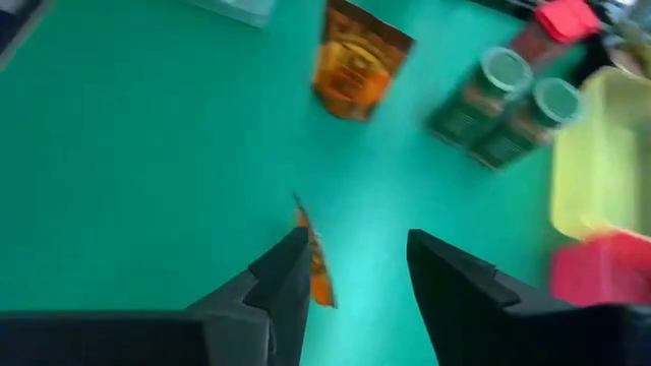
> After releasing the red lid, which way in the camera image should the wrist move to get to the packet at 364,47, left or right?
left
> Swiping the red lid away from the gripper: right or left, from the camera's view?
right
